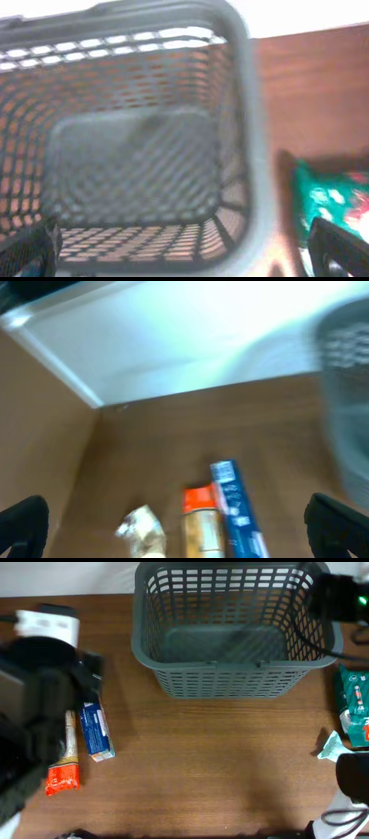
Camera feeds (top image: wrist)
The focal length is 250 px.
how far left-right is the green packet at (358, 208) relative to the hand
Report lengths in inches. Format: JSON Positive means right.
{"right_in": 10.3}
